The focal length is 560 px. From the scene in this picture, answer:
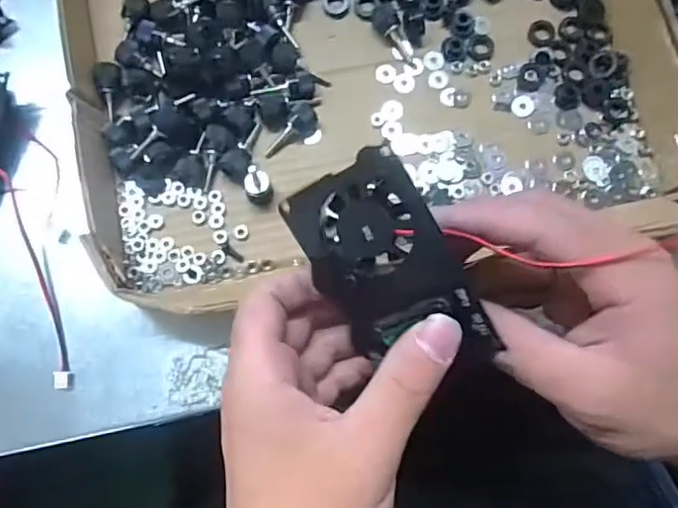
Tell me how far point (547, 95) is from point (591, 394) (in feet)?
0.61

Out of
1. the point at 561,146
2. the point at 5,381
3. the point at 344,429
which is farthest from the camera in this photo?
the point at 561,146

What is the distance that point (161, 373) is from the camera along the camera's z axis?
0.962ft

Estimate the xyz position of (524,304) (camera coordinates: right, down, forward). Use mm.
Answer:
(88, 24, 268)

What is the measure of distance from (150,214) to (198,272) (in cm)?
4.1

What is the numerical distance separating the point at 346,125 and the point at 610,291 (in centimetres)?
17.1

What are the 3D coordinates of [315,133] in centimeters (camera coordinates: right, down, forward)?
(-1.3, -6.8, 31.8)

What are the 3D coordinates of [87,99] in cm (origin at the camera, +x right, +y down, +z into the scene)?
(-13.5, -8.3, 30.3)

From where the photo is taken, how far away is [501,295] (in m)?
0.27

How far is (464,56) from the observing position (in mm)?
329

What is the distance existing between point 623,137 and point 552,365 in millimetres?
171

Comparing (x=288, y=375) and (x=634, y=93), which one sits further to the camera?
(x=634, y=93)

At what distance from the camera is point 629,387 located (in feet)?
0.68

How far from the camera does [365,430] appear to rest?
0.632 feet

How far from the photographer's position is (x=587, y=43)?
0.33 m

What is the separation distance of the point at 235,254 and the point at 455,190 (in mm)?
125

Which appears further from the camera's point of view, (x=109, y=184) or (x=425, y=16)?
(x=425, y=16)

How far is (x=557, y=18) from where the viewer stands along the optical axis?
1.090ft

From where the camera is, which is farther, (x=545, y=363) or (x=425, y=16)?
(x=425, y=16)

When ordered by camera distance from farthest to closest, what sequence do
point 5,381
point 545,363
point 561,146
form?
1. point 561,146
2. point 5,381
3. point 545,363

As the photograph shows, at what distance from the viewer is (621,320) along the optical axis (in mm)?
206

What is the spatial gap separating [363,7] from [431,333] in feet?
0.71

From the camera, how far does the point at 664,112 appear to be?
0.31 meters
